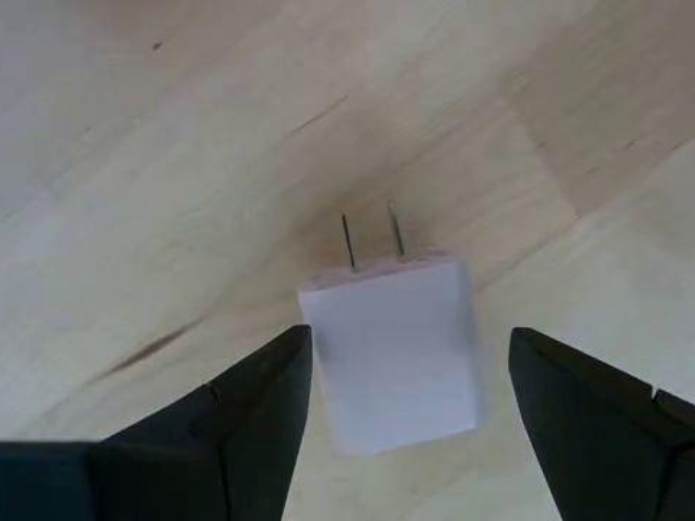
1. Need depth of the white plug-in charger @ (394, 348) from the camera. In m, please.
Roughly 0.107 metres.
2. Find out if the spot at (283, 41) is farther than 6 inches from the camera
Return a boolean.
False
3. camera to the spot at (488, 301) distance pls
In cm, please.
Roughly 13.5 centimetres.
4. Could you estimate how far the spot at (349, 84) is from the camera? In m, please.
Roughly 0.123 metres.
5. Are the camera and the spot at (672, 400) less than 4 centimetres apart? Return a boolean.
False
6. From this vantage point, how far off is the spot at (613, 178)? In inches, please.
Roughly 5.3 inches.
